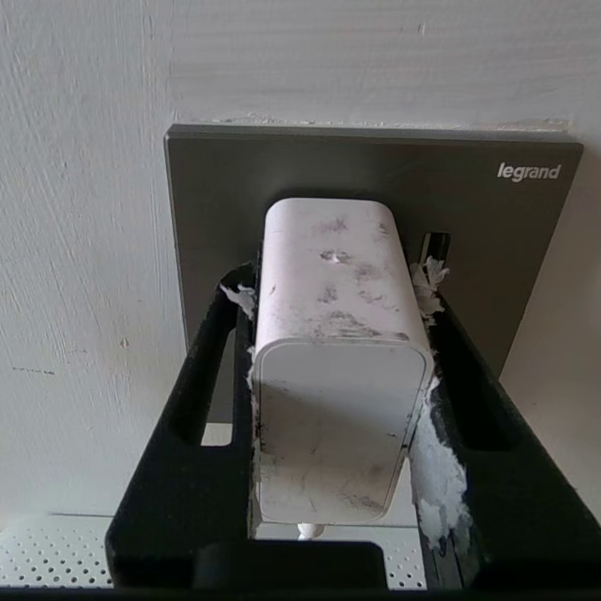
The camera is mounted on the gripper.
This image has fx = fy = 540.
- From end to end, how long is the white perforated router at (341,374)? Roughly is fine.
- ~0.07 m
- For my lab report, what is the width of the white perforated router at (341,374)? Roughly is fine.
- ~0.03 m
